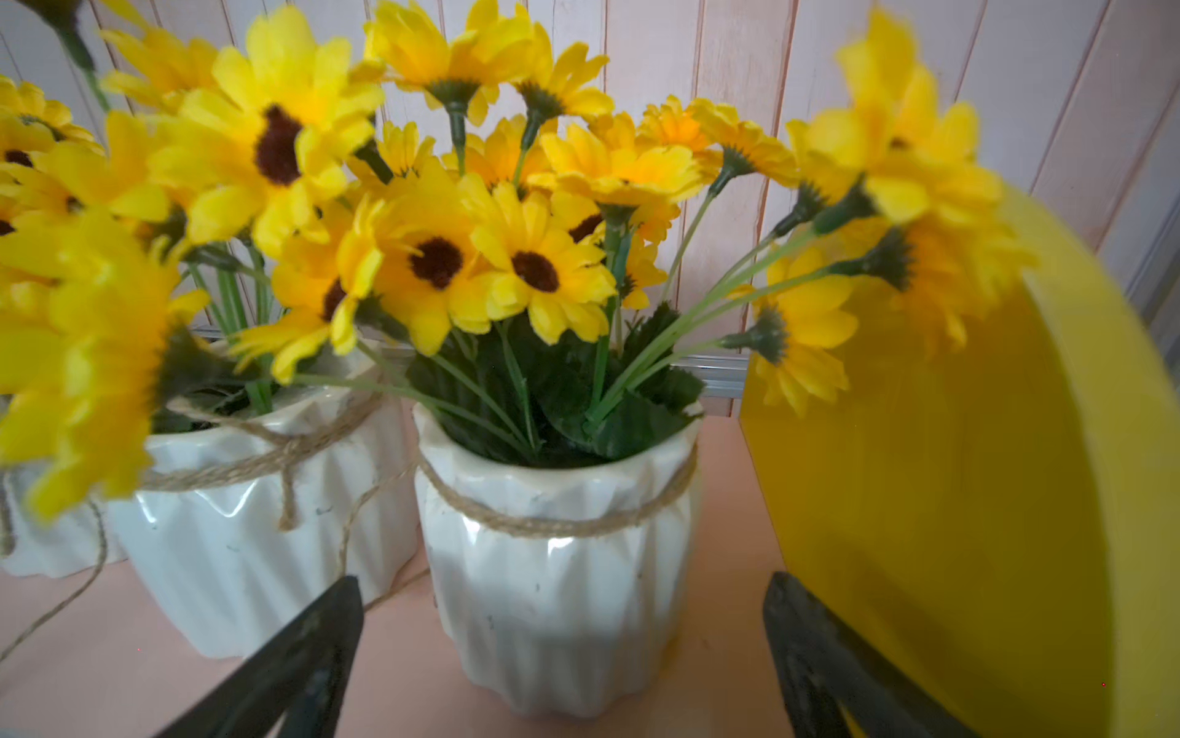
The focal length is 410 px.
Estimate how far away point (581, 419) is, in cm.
10.5
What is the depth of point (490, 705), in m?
0.132
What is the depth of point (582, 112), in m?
0.110
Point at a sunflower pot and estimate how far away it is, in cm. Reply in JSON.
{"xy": [559, 611], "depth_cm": 10.3}
